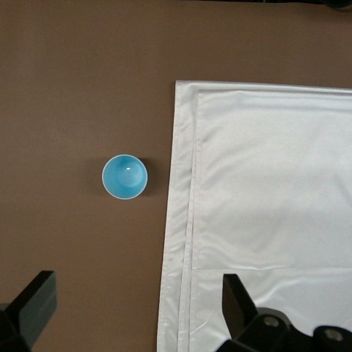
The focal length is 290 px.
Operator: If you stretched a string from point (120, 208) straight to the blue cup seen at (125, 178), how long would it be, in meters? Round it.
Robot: 0.06 meters
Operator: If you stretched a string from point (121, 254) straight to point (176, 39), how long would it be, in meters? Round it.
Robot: 0.44 meters
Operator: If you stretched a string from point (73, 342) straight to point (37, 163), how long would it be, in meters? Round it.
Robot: 0.38 meters
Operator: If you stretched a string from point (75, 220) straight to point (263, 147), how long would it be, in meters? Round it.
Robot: 0.40 meters
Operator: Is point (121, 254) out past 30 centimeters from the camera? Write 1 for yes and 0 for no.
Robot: 1
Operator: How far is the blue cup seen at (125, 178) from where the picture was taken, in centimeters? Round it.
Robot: 56 centimeters
